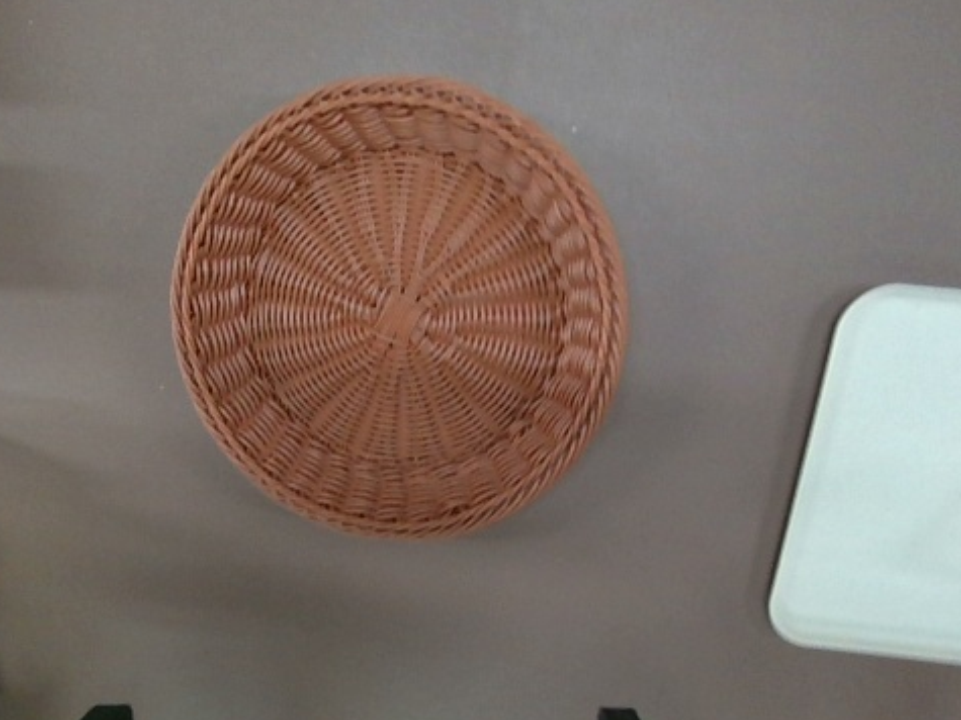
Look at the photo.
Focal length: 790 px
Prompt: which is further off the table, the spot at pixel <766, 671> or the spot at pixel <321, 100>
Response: spot at pixel <321, 100>

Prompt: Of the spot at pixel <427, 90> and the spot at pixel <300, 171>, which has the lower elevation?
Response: spot at pixel <300, 171>

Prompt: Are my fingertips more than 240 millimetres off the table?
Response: yes

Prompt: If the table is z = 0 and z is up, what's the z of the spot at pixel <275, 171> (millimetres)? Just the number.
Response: 32

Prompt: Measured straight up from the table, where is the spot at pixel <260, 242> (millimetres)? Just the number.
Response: 15

